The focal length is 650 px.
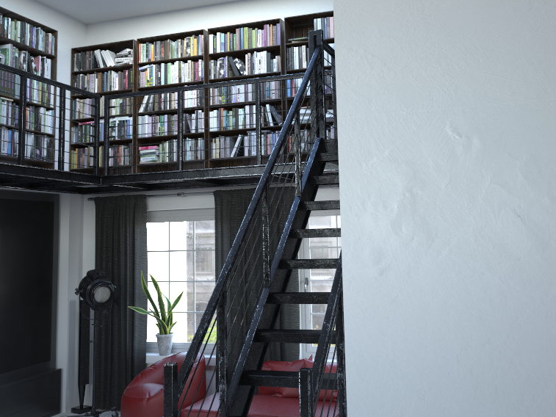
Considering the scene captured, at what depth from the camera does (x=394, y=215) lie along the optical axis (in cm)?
187

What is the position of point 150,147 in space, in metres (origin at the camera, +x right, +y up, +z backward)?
(-1.42, 0.68, -7.26)

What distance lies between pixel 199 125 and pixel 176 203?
0.96 metres

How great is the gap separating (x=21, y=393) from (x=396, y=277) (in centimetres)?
615

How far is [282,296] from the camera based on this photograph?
3565 millimetres

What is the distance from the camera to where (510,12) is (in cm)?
176

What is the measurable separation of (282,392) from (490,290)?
4714 millimetres

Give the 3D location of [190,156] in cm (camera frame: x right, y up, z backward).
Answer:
(-95, 57, -708)

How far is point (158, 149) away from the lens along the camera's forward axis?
7.28m

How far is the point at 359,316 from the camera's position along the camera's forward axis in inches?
74.7

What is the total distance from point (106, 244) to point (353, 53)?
6.14m

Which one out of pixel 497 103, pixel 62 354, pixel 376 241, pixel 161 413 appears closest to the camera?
pixel 497 103

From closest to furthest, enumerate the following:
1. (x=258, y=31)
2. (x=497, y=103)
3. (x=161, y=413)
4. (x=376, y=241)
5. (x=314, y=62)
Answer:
(x=497, y=103)
(x=376, y=241)
(x=314, y=62)
(x=161, y=413)
(x=258, y=31)

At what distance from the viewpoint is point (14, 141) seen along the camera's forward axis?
21.3 feet

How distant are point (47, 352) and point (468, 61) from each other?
22.1 ft

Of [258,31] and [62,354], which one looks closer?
[258,31]

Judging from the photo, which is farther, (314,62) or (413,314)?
(314,62)

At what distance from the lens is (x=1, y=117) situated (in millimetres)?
6329

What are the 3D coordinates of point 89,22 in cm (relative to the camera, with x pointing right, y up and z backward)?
(-230, 227, -790)

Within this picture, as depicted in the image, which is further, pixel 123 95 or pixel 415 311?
pixel 123 95

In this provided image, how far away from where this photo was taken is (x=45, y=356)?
7.41 metres

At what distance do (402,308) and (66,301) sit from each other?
641 centimetres

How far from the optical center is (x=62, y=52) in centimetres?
756
